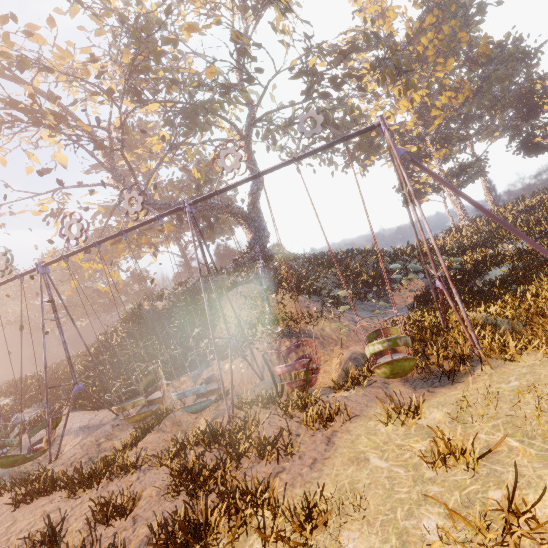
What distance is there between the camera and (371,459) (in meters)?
4.97

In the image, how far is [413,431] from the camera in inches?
209

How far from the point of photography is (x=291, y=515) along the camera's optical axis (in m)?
4.06

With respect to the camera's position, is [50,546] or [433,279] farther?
[433,279]

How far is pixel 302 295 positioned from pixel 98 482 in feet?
38.2

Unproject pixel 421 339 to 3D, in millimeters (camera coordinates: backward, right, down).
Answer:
(-8874, 4050, 1793)

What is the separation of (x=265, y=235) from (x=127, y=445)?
714 inches

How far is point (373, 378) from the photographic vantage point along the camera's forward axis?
28.6 feet

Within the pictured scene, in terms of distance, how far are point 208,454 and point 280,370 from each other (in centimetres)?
247

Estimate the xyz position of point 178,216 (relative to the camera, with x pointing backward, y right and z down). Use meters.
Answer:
(-28.82, -8.67, -5.23)

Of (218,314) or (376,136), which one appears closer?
(218,314)

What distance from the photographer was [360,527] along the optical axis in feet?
12.6

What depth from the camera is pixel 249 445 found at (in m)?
6.59

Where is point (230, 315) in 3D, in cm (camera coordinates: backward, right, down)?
(-1718, -233, 221)

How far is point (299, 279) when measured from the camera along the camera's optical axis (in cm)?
1921

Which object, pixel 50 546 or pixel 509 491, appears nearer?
pixel 509 491

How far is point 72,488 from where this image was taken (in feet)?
23.9

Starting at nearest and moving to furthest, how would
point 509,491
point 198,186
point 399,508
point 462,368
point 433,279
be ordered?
1. point 509,491
2. point 399,508
3. point 462,368
4. point 433,279
5. point 198,186

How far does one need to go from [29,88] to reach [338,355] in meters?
18.5

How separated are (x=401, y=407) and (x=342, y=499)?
233cm

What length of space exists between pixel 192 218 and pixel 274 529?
7.83 metres

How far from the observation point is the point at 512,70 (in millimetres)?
37933

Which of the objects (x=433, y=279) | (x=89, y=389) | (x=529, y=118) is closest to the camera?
(x=89, y=389)
